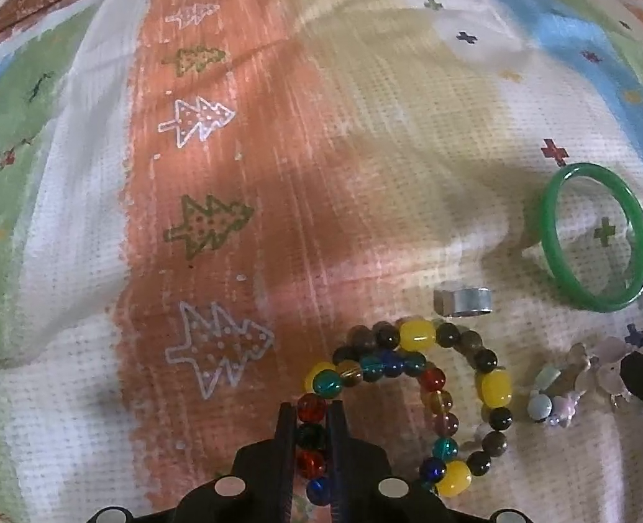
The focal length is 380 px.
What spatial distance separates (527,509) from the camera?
111 millimetres

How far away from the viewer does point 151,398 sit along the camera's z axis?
0.130 metres

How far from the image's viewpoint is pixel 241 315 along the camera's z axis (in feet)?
0.449

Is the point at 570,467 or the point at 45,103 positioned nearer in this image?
the point at 570,467

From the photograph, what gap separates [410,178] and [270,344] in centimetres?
9.5

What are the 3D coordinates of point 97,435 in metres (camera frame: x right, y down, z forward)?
(-0.090, 0.066, 0.121)

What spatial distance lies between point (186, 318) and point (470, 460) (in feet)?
0.392

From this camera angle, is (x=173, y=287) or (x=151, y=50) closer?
(x=173, y=287)

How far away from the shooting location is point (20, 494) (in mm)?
104

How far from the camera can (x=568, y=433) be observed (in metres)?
0.122

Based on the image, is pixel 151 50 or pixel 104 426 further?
pixel 151 50

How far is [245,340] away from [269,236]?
0.048 meters

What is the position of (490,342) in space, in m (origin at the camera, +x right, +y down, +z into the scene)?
(0.068, 0.031, 0.140)

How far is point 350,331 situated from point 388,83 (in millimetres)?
146

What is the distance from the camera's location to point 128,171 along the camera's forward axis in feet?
0.595

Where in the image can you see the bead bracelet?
[403, 403]

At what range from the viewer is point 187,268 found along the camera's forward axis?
15.2 cm

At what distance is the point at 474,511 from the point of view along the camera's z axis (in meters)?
0.112
